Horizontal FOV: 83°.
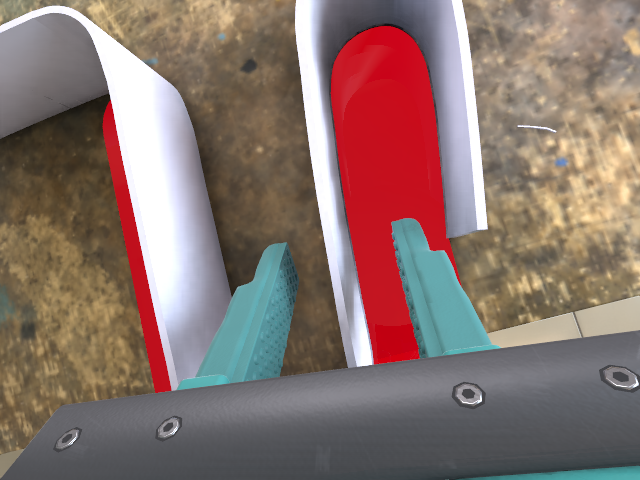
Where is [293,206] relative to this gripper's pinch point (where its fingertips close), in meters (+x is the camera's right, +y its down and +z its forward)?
(-0.024, -0.023, 0.036)

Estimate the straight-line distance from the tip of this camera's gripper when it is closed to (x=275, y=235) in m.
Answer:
0.051

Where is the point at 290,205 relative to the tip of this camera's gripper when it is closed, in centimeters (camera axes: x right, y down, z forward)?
(-2.5, -2.3, 3.7)

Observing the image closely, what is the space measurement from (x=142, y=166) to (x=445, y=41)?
12.9cm

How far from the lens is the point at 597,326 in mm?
829

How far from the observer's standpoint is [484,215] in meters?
0.114

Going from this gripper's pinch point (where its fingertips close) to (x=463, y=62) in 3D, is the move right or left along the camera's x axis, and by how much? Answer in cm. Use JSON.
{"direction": "right", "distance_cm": 3.7}

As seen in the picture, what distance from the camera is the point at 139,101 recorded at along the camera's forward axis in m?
0.156

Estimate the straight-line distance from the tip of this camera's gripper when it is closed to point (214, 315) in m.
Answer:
0.070

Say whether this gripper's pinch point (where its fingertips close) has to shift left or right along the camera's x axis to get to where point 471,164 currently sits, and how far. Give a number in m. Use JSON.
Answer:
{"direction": "right", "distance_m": 0.039}

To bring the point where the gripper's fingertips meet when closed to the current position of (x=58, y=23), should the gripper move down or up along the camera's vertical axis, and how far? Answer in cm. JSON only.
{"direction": "up", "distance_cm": 9.9}

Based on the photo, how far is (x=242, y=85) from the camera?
0.197 m

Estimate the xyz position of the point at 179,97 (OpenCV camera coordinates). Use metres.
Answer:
(-0.078, -0.079, 0.200)

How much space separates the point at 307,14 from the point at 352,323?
0.381 feet

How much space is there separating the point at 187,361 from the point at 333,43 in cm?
15.9

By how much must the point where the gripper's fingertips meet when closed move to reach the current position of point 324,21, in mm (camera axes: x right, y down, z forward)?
(-8, -100, 3)

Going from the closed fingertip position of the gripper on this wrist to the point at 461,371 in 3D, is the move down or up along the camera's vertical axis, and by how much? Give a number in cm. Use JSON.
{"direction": "down", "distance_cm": 1.6}

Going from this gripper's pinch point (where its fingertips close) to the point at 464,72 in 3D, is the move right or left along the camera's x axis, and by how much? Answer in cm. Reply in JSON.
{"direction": "right", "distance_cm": 3.7}

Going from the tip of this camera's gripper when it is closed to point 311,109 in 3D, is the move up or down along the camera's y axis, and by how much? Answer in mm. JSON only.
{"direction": "up", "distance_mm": 51}

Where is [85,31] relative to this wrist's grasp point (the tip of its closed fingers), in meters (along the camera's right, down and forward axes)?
(-0.115, -0.098, 0.008)
